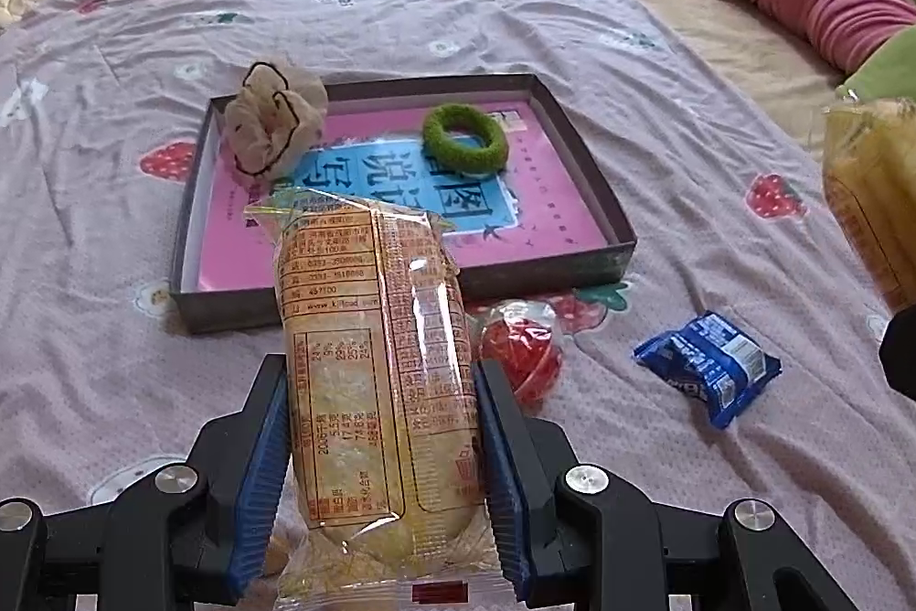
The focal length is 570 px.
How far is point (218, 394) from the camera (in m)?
0.304
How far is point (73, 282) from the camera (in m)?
0.360
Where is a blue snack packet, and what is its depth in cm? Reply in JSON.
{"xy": [707, 361], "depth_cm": 27.7}
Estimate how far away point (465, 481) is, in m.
0.096
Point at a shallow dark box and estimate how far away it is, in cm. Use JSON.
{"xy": [590, 184], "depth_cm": 41.5}
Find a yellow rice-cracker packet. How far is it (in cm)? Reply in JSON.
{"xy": [368, 276], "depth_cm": 12.1}
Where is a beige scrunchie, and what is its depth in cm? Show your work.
Position in the image: (271, 123)
Endpoints: (239, 182), (305, 69)
Apparent span = √((305 - 239)² + (182 - 69)²) = 131 px
Actual span ≈ 10.7 cm
Distance from the camera = focal length × actual span / apparent span = 570 × 10.7 / 131 = 46.6 cm
